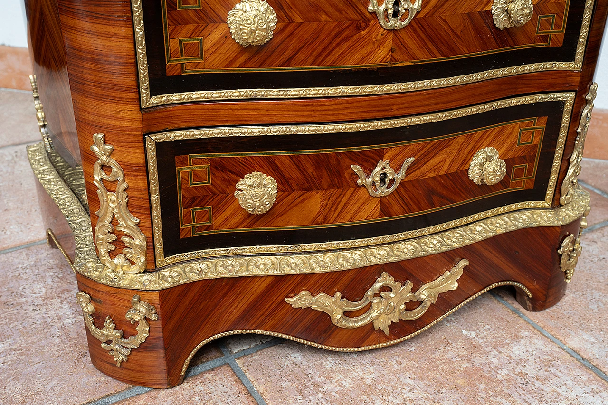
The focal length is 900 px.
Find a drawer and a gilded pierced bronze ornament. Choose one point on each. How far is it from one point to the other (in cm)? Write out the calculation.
Drawer: at (342, 175), depth ~ 97.3 cm
Gilded pierced bronze ornament: at (382, 303), depth ~ 103.0 cm
Difference in the image plane ~ 15.2 cm
Depth difference = 103.0 - 97.3 = 5.7 cm
Straight-line distance = sqrt(difference in the image plane**2 + depth difference**2) = sqrt(15.2**2 + 5.7**2) = 16.2 cm
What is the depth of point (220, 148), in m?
0.936
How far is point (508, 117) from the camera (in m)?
1.030
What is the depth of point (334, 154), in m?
0.960
